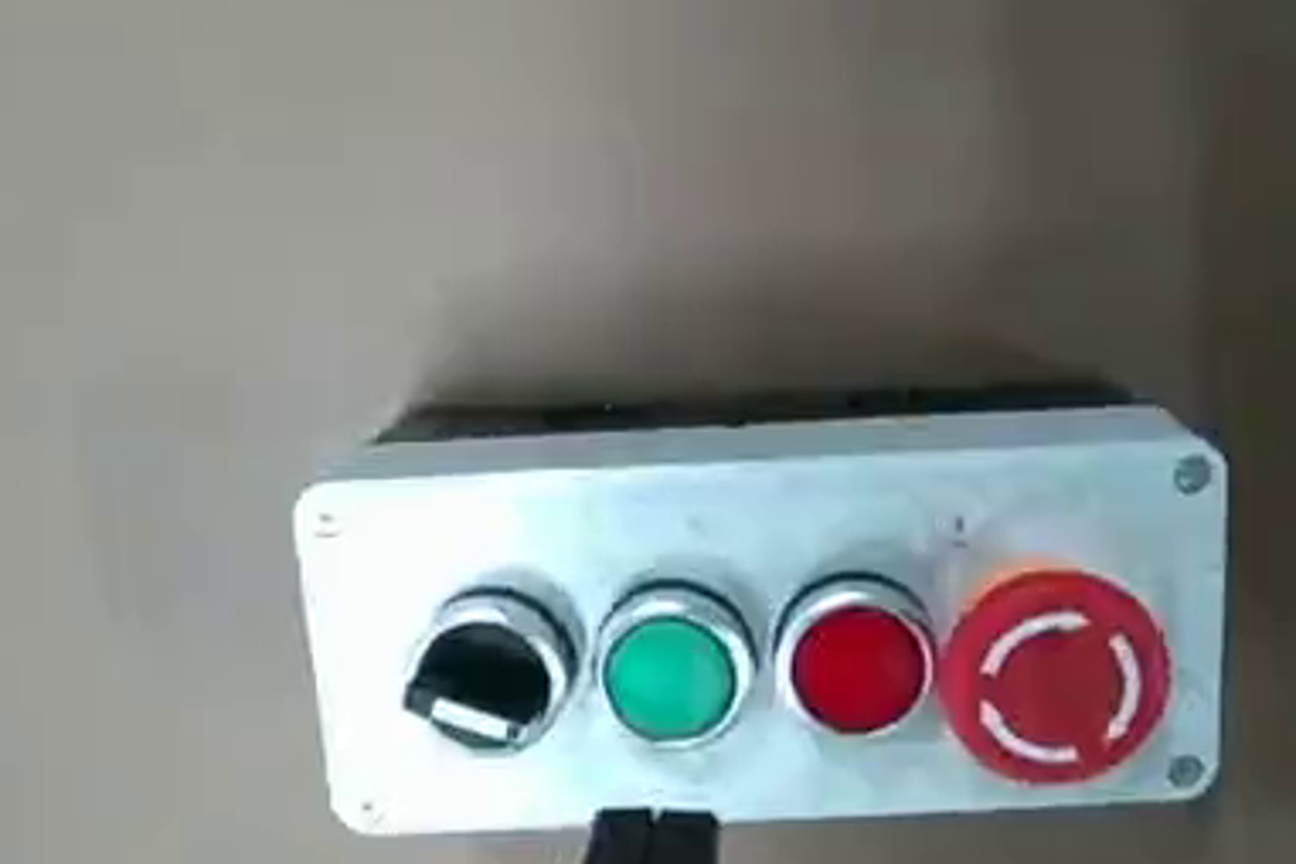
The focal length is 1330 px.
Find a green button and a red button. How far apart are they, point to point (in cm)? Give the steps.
Green button: at (668, 675), depth: about 23.3 cm
Red button: at (1052, 675), depth: about 22.2 cm
Offset across the image: about 6.5 cm
Depth offset = 23.3 - 22.2 = 1.1 cm
Distance = sqrt(offset across the image^2 + depth offset^2) = sqrt(6.5^2 + 1.1^2) = 6.6 cm
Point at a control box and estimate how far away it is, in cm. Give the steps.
Location: (896, 607)
Edge pixels: (307, 628), (1221, 594)
Size in pixels = sqrt((1221 - 307)^2 + (628 - 594)^2) = 915 px
Actual size: about 16.8 cm
Distance = focal length * actual size / size in pixels = 1330 * 16.8 / 915 = 24.4 cm
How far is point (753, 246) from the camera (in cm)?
29.3
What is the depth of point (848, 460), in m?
0.238
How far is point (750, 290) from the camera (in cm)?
29.6
